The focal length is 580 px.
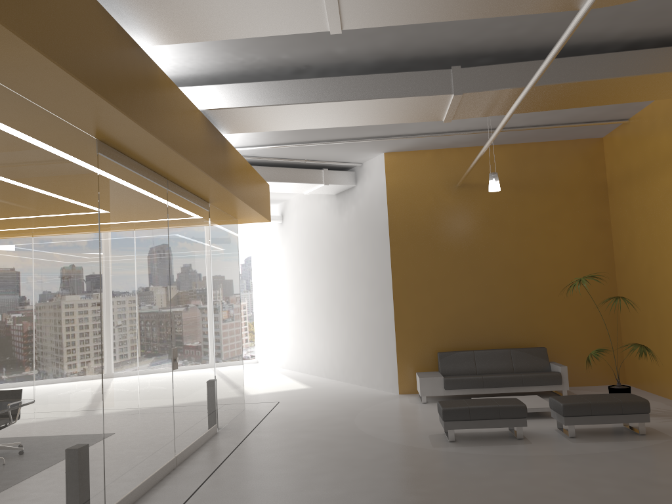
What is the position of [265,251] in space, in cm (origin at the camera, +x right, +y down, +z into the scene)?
(-207, -3, 1709)

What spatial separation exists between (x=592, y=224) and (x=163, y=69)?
7.92m

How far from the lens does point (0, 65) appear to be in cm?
352

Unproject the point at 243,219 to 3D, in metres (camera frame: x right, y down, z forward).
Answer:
(-1.63, -0.57, 10.30)

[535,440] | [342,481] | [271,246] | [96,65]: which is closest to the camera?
[96,65]

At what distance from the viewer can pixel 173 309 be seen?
678cm

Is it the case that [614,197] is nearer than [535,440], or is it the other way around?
[535,440]

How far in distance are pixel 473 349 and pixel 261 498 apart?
618 centimetres

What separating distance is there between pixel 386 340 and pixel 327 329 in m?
2.63

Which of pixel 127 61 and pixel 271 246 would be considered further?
pixel 271 246

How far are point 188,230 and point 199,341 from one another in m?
1.49

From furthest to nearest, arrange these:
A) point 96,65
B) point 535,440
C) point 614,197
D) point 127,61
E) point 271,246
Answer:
point 271,246, point 614,197, point 535,440, point 127,61, point 96,65

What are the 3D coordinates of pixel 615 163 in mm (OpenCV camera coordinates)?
(4932, -1555, 10254)

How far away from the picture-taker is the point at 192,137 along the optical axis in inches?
245

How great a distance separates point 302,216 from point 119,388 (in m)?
9.64

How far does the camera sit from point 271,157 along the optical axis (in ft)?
35.7

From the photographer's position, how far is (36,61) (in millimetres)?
3485

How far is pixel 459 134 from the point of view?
9.82 metres

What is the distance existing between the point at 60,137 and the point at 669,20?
6050 millimetres

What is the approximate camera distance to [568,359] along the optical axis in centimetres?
1047

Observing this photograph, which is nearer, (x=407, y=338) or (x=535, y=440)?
(x=535, y=440)

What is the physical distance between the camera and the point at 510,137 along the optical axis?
10.4 metres

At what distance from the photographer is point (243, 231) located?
18.1 metres
